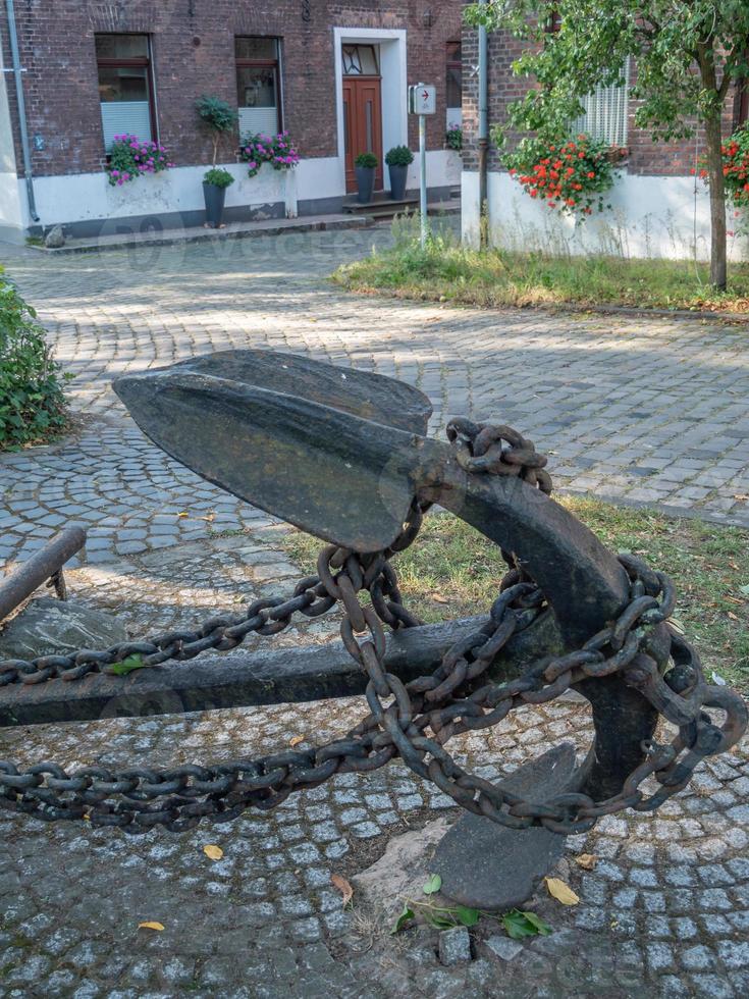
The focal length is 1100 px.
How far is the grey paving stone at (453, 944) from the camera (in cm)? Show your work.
Edge pixels: (455, 926), (455, 964)
True span ≈ 8.4 cm
Apparent span = 964 - 926 = 38 px
Distance from the camera = focal length * true span / apparent span = 1100 * 8.4 / 38 = 243.2 cm
